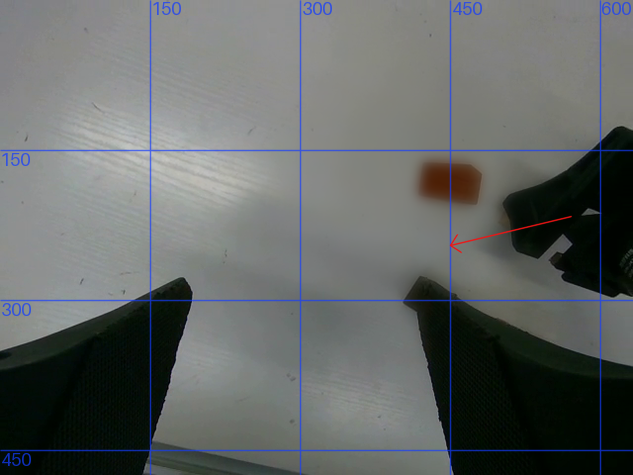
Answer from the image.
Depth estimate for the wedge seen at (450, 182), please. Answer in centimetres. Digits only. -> 32.9
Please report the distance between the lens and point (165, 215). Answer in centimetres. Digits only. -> 30.9
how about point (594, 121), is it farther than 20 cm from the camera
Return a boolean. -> True
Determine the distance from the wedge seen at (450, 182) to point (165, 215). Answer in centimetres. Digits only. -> 23.6
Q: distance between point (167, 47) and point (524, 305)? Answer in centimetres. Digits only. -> 38.9
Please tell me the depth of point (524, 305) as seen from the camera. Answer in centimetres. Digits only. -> 37.4
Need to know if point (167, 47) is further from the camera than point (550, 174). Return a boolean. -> False
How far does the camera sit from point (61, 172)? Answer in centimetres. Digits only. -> 29.3
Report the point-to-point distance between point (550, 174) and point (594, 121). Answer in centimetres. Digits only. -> 7.0
